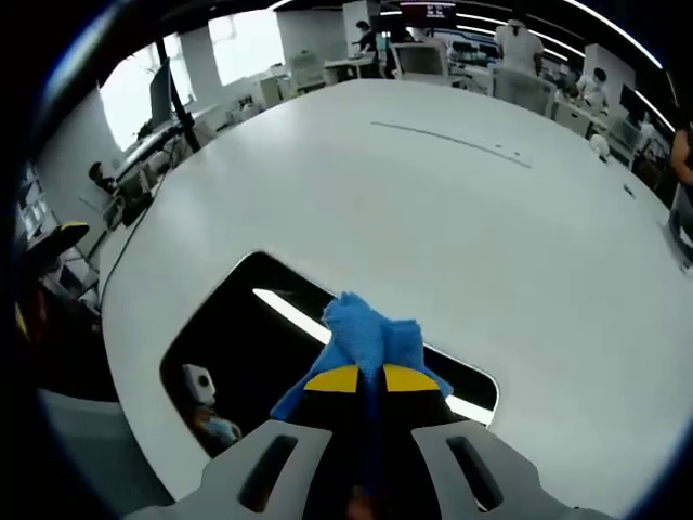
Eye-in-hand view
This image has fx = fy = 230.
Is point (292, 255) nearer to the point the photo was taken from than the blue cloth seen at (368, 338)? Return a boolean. False
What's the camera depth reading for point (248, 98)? About 3.336 meters
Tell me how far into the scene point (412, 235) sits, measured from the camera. About 0.193 meters
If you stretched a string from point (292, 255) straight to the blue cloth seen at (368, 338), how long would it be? About 0.111 meters
